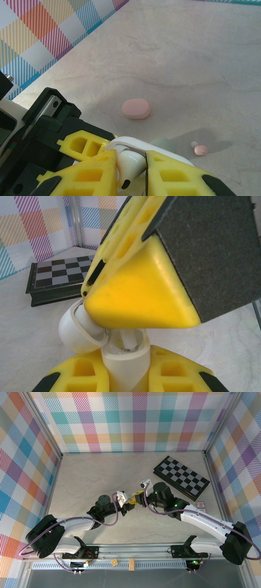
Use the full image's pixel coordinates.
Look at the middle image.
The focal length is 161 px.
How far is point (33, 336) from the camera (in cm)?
31.8
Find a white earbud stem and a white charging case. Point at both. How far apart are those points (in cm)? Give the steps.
White earbud stem: at (129, 340), depth ≈ 6.4 cm
White charging case: at (122, 369), depth ≈ 5.9 cm
Gap across the image ≈ 1.0 cm
Depth gap = 6.4 - 5.9 = 0.5 cm
Straight-line distance = sqrt(gap across the image^2 + depth gap^2) = sqrt(1.0^2 + 0.5^2) = 1.1 cm
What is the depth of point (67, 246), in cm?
76.7
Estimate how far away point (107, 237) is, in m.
0.091
